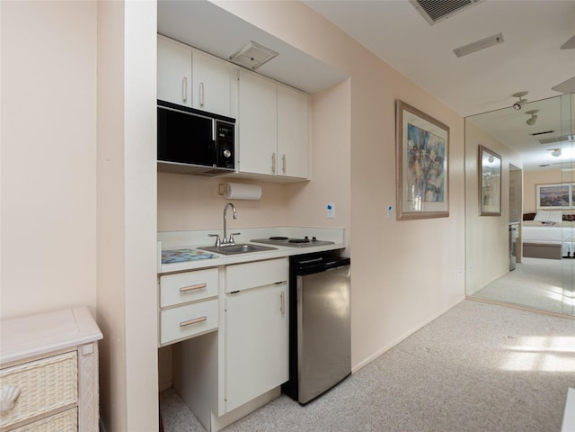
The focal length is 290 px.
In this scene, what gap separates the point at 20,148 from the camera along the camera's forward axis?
139 cm

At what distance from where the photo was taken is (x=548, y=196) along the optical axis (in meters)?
7.35

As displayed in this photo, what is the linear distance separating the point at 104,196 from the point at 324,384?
182 centimetres

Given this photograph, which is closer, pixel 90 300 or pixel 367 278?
pixel 90 300

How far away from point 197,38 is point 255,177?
102 cm

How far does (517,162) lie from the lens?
5770 millimetres

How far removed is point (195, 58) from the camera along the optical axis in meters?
1.83

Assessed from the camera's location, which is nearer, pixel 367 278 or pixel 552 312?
pixel 367 278

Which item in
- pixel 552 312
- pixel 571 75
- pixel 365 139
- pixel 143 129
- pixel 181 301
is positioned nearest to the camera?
pixel 143 129

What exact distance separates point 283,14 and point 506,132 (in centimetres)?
443

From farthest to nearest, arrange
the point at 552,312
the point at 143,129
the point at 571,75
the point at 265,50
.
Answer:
the point at 552,312 > the point at 571,75 > the point at 265,50 > the point at 143,129

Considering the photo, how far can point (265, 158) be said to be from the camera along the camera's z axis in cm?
219

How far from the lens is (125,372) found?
1.18 meters

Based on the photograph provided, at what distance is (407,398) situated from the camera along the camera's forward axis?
76.2 inches

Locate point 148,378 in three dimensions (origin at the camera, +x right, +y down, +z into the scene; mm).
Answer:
(-602, 704, 1244)

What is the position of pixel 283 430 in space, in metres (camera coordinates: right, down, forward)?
(-0.02, 1.24, 1.66)

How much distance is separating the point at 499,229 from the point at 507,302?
1482 mm

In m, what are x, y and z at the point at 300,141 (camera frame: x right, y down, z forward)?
(0.11, -0.63, 2.45)

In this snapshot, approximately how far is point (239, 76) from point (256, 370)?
6.45 ft

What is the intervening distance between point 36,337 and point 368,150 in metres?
2.38

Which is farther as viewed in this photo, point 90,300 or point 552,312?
point 552,312

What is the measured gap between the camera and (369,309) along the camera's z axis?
8.08ft

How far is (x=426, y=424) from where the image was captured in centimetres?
170
